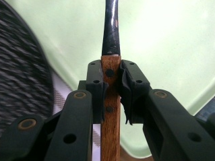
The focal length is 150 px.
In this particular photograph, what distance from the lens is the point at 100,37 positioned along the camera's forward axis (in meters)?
0.159

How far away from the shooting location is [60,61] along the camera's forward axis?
0.481ft

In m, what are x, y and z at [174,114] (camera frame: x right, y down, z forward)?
(0.029, 0.015, 0.063)

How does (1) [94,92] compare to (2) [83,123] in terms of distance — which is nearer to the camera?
(2) [83,123]

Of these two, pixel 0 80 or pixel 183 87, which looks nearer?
pixel 0 80

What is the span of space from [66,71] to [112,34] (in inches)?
2.83

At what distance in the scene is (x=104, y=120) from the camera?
0.100 metres

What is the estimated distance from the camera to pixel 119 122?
0.104 m

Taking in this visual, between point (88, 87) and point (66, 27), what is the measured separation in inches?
3.62

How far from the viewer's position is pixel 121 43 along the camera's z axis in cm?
16.9

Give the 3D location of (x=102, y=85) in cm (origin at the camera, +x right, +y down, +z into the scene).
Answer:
(-0.3, 0.3, 8.0)

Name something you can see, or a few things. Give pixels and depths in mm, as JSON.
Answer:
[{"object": "fork", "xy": [111, 87], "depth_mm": 99}]

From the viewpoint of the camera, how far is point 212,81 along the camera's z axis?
0.235 meters

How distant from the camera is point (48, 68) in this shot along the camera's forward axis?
0.134 meters

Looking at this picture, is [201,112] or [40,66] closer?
[40,66]

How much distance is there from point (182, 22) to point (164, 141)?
0.184m

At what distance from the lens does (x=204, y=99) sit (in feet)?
0.745

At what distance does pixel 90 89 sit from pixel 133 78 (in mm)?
25
